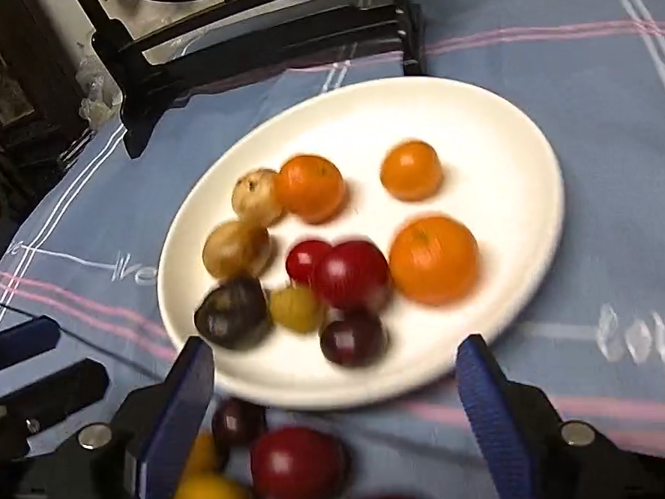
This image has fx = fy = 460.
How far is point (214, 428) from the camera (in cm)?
21.7
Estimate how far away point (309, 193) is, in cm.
28.6
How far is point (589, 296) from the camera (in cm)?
20.6
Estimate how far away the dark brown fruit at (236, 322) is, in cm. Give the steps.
Actual size: about 4.0 cm
Endpoints: (218, 286), (249, 348)
Size in pixels = sqrt((249 - 218)^2 + (348 - 286)^2) = 69 px
Distance = focal length * actual size / size in pixels = 460 * 4.0 / 69 = 26.7 cm
